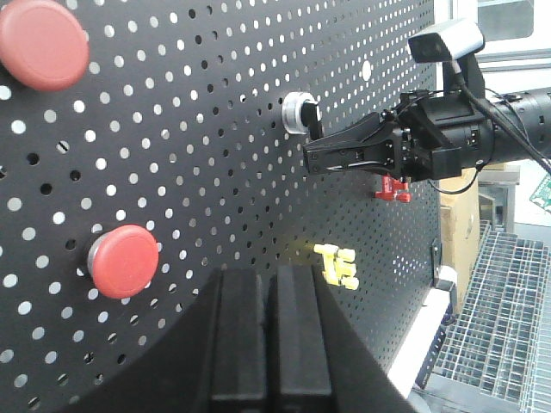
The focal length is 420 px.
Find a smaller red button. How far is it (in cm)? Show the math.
Pixel: (123, 260)
Edge pixels: (92, 277), (159, 244)
Size in the image = sqrt((159 - 92)**2 + (277 - 244)**2) = 75 px
Physical size ~ 4.1 cm
Distance from the camera = focal length * physical size / size in the image = 420 * 4.1 / 75 = 23.0 cm
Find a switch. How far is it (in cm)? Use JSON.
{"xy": [301, 113], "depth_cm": 36.0}
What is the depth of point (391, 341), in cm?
65.1
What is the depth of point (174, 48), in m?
0.264
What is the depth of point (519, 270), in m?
1.804
